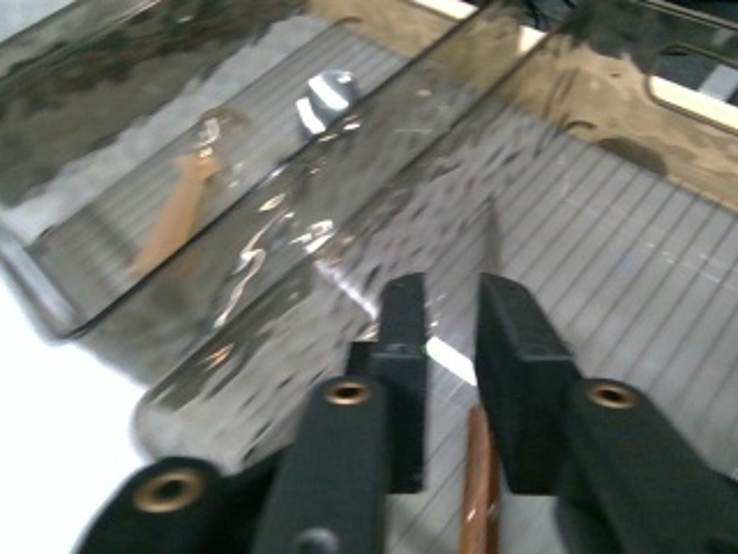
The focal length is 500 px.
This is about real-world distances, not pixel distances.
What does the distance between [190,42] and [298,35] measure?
7.4 centimetres

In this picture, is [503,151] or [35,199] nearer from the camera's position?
[503,151]

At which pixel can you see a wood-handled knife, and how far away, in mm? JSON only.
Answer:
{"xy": [478, 485], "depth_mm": 177}

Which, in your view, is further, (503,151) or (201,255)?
(503,151)

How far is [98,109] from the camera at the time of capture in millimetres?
312

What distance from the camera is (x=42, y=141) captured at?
0.988 feet

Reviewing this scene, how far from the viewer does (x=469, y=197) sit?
234 millimetres

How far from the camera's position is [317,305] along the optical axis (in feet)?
0.617

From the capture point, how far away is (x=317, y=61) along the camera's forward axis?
34.2cm

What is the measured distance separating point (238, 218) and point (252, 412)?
74 millimetres

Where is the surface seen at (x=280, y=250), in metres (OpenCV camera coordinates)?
(-0.037, -0.011, 0.214)

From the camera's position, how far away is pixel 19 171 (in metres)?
0.302

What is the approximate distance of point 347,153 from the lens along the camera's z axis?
0.688 ft

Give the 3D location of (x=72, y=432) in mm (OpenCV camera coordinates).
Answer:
(-131, 69, 230)

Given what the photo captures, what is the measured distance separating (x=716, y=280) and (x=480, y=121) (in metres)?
0.130

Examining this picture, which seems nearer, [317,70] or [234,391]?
[234,391]

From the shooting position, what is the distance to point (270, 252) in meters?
0.211
